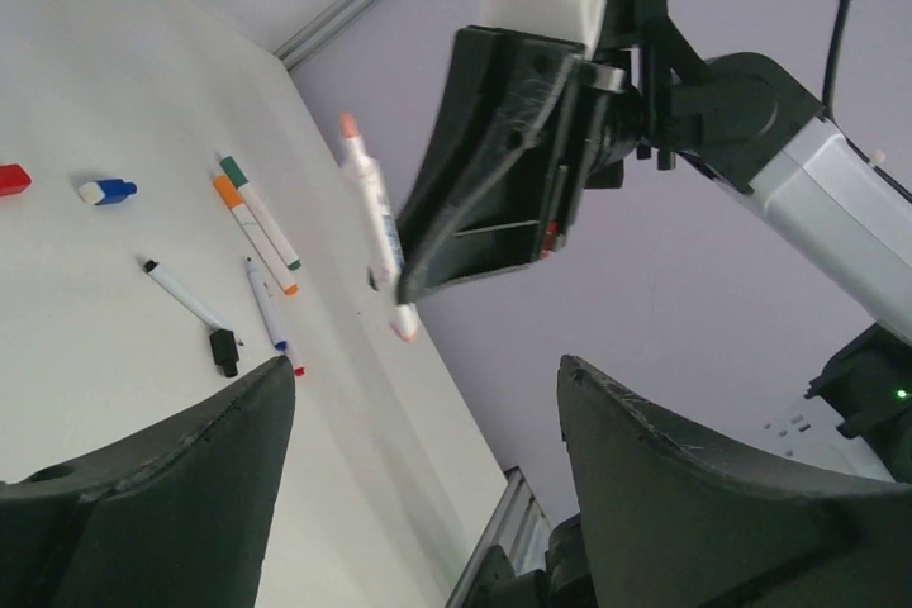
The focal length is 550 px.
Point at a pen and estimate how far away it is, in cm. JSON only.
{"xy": [172, 285], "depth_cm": 36.5}
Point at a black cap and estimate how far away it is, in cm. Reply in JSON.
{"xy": [224, 347], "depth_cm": 37.4}
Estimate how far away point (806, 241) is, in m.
0.298
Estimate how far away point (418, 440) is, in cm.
57.3
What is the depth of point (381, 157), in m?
0.829
